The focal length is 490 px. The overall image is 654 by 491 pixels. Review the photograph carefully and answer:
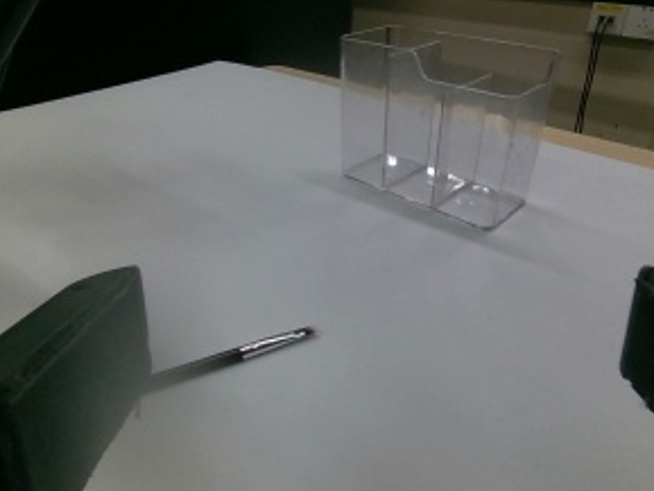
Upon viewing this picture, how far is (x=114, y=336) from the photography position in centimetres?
7.5

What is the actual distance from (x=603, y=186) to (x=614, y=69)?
45.43 inches

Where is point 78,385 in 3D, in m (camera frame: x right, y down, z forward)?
(-0.033, 0.019, 0.066)

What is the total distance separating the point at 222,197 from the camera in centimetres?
34.9

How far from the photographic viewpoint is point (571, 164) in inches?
15.23

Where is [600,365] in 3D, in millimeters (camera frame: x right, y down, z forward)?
(121, 53, 212)

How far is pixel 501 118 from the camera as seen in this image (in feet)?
0.874

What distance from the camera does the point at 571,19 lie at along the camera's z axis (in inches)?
50.33

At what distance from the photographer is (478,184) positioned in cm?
29.3

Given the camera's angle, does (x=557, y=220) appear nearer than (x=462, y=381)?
No

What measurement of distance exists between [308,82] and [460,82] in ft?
0.960

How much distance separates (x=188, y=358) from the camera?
0.724ft

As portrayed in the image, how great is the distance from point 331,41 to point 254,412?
1.327 meters

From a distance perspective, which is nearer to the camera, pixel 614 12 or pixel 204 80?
pixel 204 80

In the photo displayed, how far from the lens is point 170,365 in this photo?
8.56 inches

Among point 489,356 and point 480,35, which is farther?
point 480,35

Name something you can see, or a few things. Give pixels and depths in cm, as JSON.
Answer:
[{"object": "box", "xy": [444, 121], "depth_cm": 29.0}, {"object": "thin brush", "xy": [241, 354], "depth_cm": 22.0}]

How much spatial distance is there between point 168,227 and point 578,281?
0.245 meters
